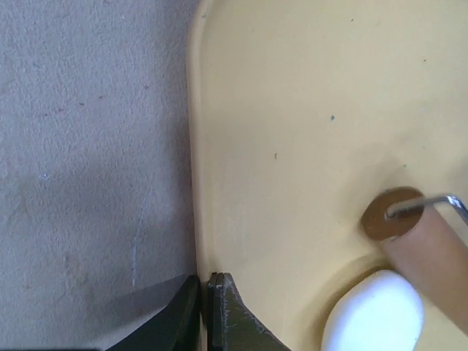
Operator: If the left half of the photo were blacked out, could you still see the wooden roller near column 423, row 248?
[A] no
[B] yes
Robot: B
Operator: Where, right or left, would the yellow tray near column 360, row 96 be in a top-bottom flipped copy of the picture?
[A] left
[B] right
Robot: B
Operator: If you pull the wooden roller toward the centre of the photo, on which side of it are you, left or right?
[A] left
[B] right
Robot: A
